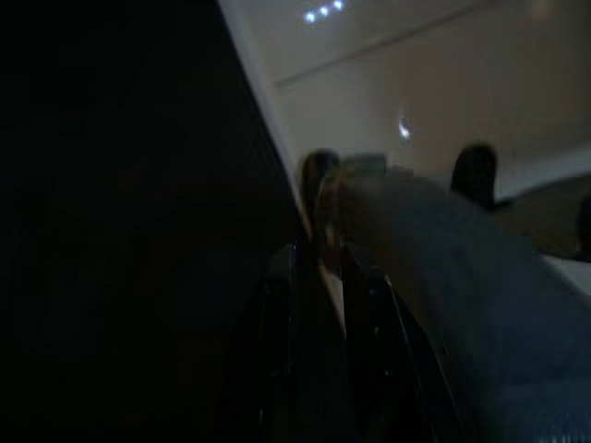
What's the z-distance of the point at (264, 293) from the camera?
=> 80 mm.
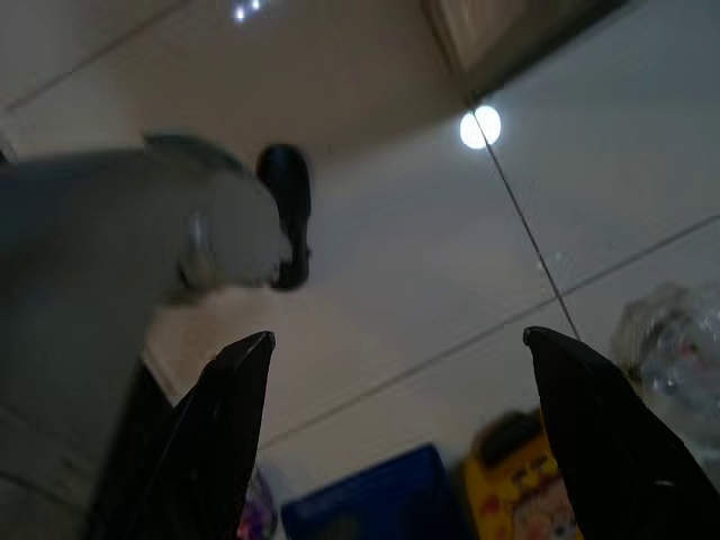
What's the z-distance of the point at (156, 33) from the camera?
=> 573 mm.
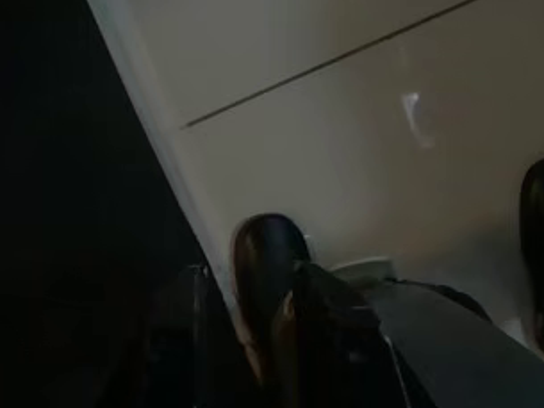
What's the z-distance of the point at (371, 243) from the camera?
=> 672 mm.
